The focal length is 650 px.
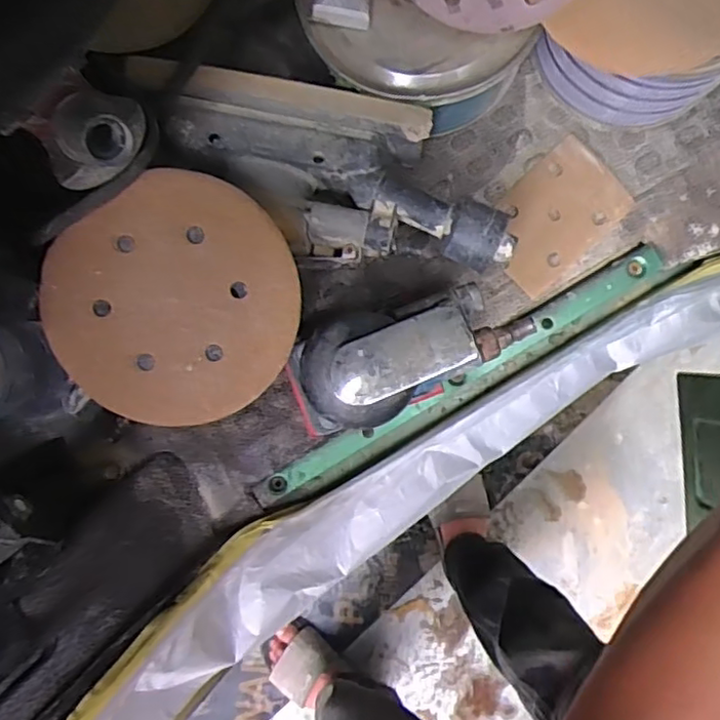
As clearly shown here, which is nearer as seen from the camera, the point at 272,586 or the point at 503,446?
the point at 272,586

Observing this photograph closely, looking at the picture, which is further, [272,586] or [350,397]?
[272,586]

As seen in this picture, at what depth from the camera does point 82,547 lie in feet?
1.265

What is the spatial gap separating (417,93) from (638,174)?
0.177m

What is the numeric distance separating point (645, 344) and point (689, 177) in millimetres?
123

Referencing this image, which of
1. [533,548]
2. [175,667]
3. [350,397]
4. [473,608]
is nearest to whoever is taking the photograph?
[350,397]

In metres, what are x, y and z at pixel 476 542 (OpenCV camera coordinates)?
(0.187, 0.293, 1.048)

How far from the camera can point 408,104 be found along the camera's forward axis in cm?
39.9

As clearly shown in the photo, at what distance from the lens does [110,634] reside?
14.65 inches

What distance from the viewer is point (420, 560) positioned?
1149 millimetres

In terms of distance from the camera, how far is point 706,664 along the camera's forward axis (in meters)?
0.238

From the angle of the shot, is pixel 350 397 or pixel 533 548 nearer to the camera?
pixel 350 397

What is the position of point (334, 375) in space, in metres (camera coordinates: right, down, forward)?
(-0.014, 0.009, 0.367)

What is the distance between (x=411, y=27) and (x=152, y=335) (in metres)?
0.248

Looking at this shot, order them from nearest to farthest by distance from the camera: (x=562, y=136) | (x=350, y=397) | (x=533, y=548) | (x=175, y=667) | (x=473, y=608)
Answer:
(x=350, y=397) < (x=175, y=667) < (x=562, y=136) < (x=473, y=608) < (x=533, y=548)

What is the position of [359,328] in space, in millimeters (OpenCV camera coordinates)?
(0, -18, 377)

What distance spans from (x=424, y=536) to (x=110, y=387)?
0.859 meters

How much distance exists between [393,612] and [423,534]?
0.150 meters

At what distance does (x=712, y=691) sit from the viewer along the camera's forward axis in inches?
9.19

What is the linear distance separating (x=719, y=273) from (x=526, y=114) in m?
0.179

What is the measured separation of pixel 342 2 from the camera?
39.7 cm

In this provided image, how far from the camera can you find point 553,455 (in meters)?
1.178

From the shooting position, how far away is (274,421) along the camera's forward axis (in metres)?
0.463
